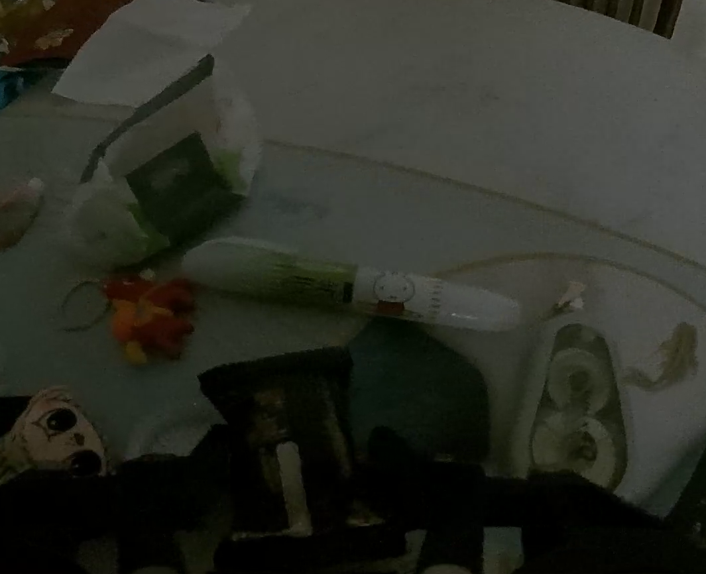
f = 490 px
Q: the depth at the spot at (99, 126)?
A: 30.5 centimeters
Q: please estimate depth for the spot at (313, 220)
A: 23.5 centimeters
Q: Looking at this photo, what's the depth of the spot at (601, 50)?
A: 33.4 centimeters
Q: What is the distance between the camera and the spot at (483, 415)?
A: 17.4 centimeters
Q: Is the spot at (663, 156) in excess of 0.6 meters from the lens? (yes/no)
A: no
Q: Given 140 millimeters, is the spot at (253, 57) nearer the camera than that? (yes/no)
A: no
